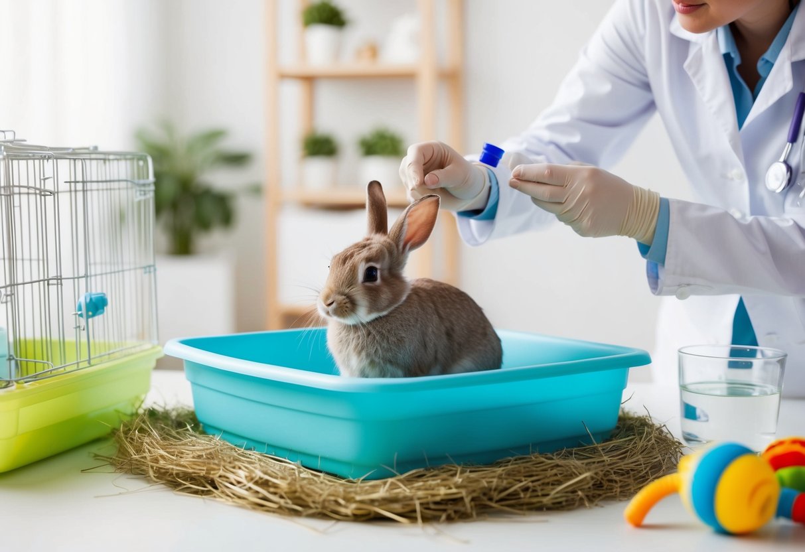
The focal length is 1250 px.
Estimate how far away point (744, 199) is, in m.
1.49
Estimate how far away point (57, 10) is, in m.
2.63
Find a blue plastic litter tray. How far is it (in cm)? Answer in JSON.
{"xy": [401, 413], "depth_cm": 105.1}
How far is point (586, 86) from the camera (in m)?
1.60
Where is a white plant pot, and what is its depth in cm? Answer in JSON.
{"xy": [194, 298], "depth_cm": 288.6}
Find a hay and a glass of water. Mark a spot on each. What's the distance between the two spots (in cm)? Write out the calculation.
Hay: pixel (401, 493), depth ≈ 102.1 cm
Glass of water: pixel (730, 393), depth ≈ 113.1 cm
Gap across the image ≈ 30.7 cm
Depth gap = 113.1 − 102.1 = 11.0 cm
Total distance = √(gap across the image² + depth gap²) = √(30.7² + 11.0²) = 32.6 cm
